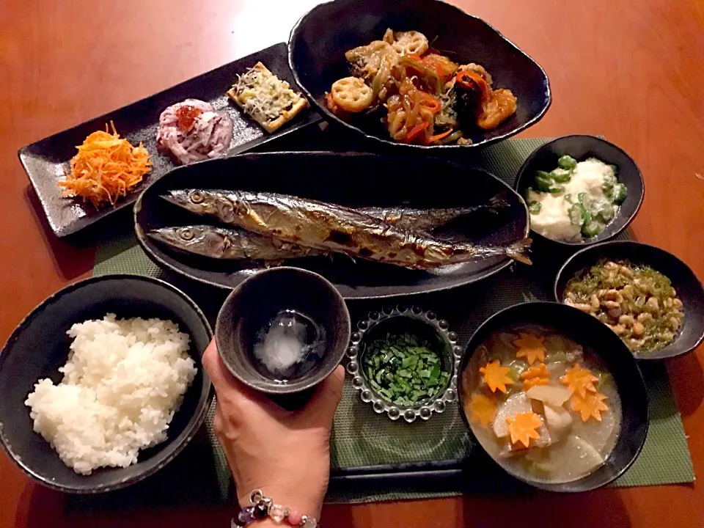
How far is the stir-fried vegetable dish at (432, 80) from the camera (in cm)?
48.0
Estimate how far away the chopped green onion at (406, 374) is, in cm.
41.0
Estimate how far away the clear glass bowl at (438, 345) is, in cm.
41.3
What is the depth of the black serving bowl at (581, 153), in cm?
48.3
